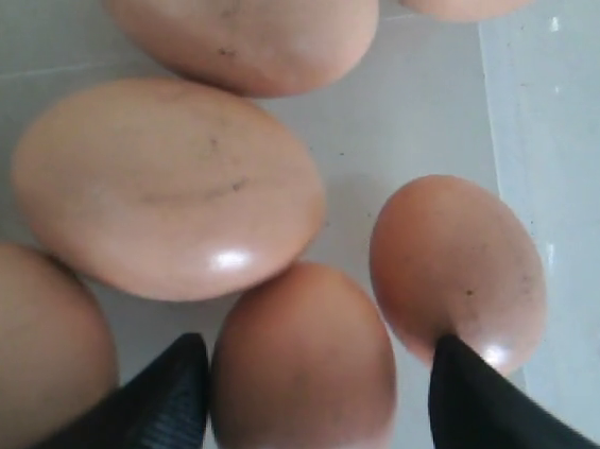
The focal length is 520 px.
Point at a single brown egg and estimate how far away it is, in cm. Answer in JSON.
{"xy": [303, 383], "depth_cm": 10.4}
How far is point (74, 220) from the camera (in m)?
0.087
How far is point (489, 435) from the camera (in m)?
0.087
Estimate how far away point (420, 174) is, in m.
0.166
